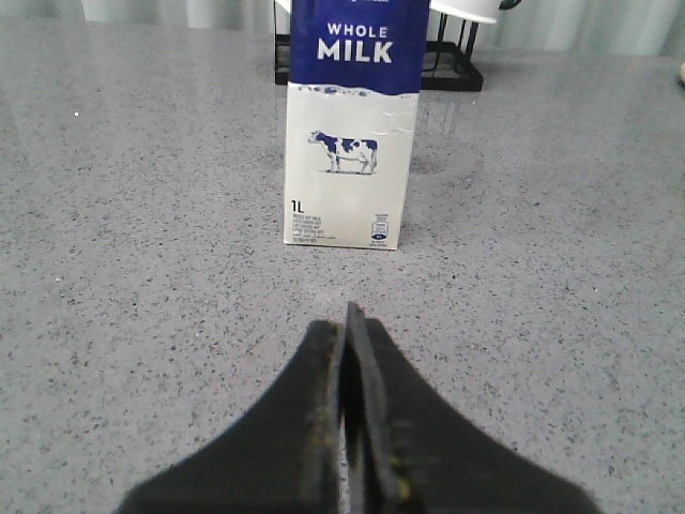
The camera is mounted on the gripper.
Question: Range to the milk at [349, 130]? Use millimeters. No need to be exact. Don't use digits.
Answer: Two hundred eighty-six millimetres

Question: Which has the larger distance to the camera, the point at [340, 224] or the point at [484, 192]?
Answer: The point at [484, 192]

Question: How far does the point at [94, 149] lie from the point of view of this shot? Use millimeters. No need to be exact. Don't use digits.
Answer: Four hundred twenty-four millimetres

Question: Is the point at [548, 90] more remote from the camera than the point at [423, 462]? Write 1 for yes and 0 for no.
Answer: 1

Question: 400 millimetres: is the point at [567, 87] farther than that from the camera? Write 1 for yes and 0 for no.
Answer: 1

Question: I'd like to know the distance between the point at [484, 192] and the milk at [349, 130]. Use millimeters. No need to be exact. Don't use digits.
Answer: One hundred sixty-seven millimetres

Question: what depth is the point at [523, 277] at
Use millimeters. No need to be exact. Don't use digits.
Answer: Three hundred thirty-one millimetres

